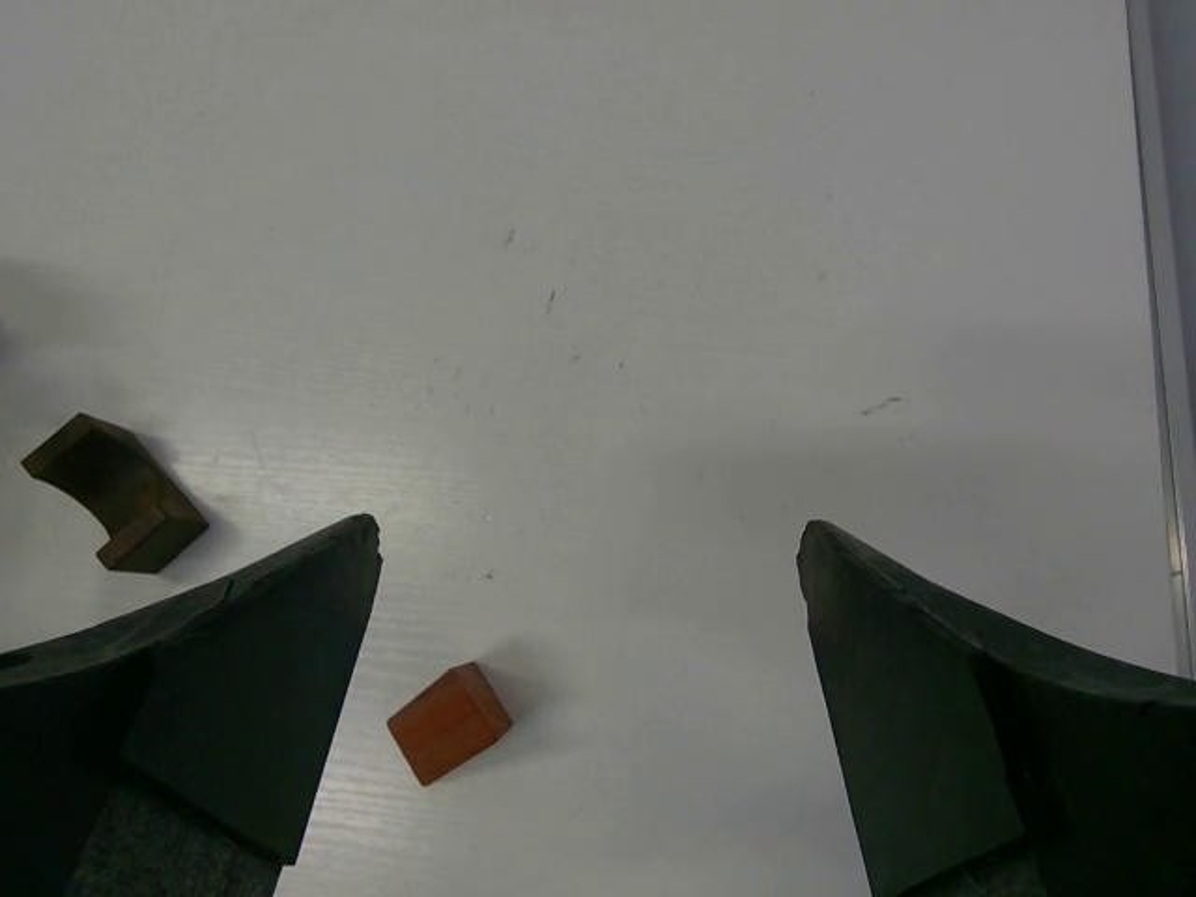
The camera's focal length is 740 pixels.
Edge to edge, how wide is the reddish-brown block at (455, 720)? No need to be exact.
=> 3 cm
